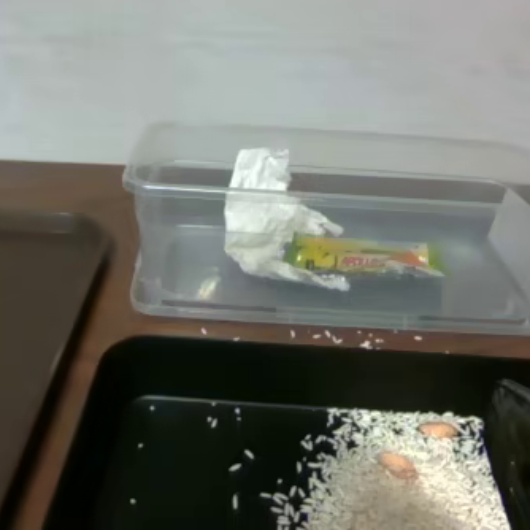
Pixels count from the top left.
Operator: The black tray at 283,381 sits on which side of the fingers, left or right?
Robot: right
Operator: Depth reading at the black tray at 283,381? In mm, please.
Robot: 307 millimetres
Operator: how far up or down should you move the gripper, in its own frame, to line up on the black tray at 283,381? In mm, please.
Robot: 132 millimetres down
